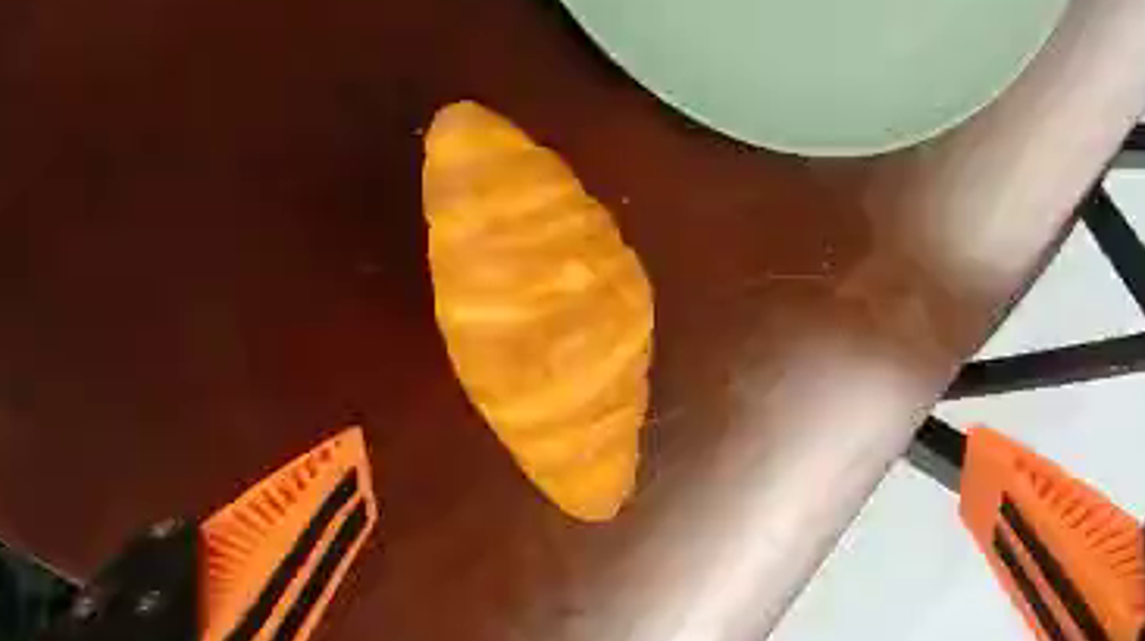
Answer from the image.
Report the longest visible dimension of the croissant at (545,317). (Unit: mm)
roughly 128 millimetres

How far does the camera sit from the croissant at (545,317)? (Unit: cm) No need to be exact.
roughly 22 centimetres

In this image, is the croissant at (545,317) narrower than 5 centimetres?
nope

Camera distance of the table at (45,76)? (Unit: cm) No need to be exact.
roughly 21 centimetres

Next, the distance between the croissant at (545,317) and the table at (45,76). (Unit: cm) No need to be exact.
roughly 16 centimetres

